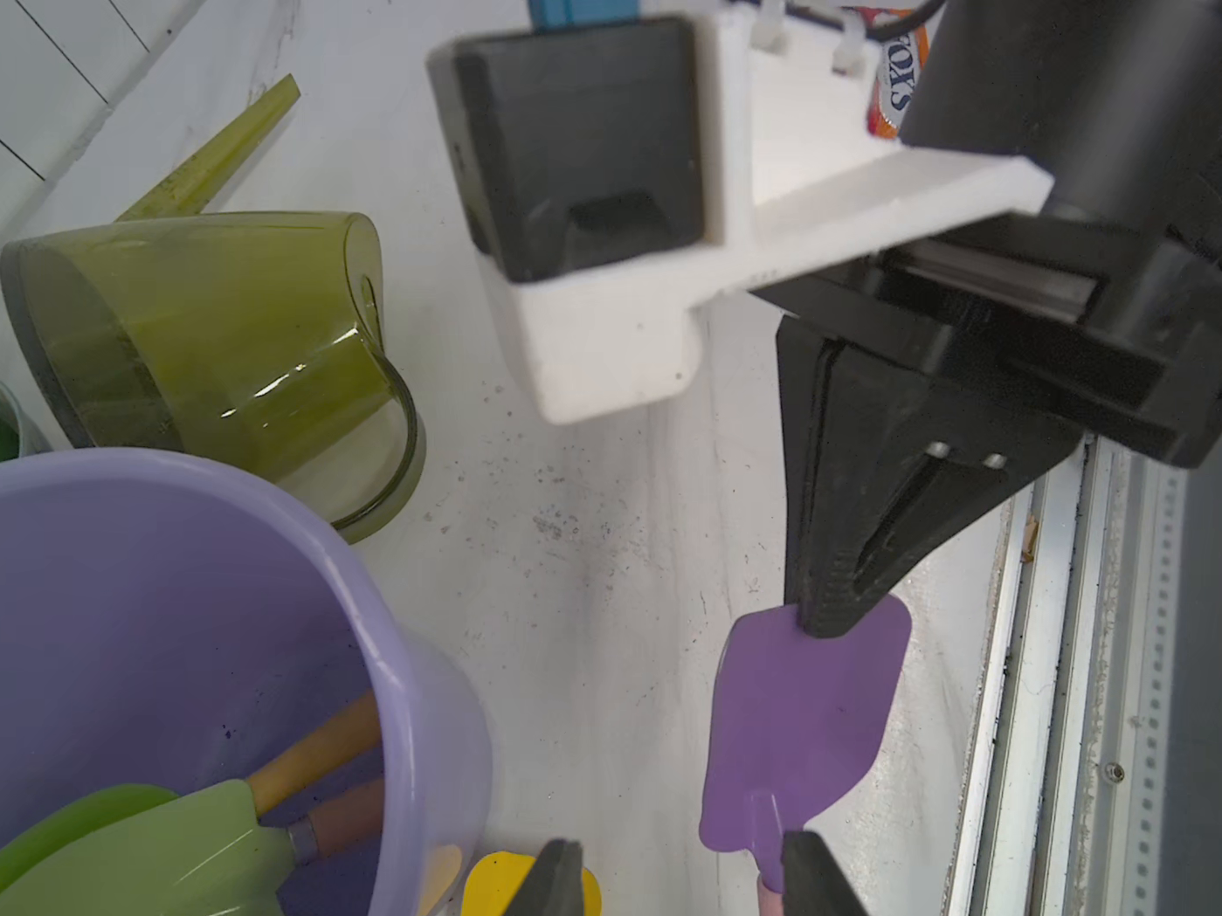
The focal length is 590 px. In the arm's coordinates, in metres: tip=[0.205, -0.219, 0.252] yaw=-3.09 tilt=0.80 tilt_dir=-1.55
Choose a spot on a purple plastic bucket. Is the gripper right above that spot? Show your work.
Purple plastic bucket: pixel (86, 620)
Going straight down, the gripper lands at: (647, 777)
Gap right in the picture ≈ -0.222 m
Gap up in the picture ≈ 0.061 m
Picture right, in the arm's axes = (cos(yaw), sin(yaw)) = (cos(-3.09), sin(-3.09)) = (-0.999, -0.052)
Picture up, in the arm's axes = (-sin(yaw), cos(yaw)) = (0.052, -0.999)
Move = gap right · picture right + gap up · picture up = -0.222 · (-0.999, -0.052) + 0.061 · (0.052, -0.999) = (0.225, -0.049) m
Target = tip + move = (0.205, -0.219) + (0.225, -0.049) = (0.430, -0.268) m
Length of the move = √(0.225² + (-0.049)²) = 0.230 m
Lined up (within 0.02 m)? 0.230 ≥ 0.02, so no
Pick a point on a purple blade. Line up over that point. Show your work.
Purple blade: pixel (803, 696)
Going straight down, the gripper lands at: (647, 777)
Gap right in the picture ≈ 0.049 m
Gap up in the picture ≈ 0.030 m
Picture right, in the arm's axes = (cos(yaw), sin(yaw)) = (cos(-3.09), sin(-3.09)) = (-0.999, -0.052)
Picture up, in the arm's axes = (-sin(yaw), cos(yaw)) = (0.052, -0.999)
Move = gap right · picture right + gap up · picture up = 0.049 · (-0.999, -0.052) + 0.030 · (0.052, -0.999) = (-0.047, -0.033) m
Target = tip + move = (0.205, -0.219) + (-0.047, -0.033) = (0.158, -0.252) m
Length of the move = √((-0.047)² + (-0.033)²) = 0.057 m
Already lined up (within 0.02 m)? 0.057 ≥ 0.02, so no
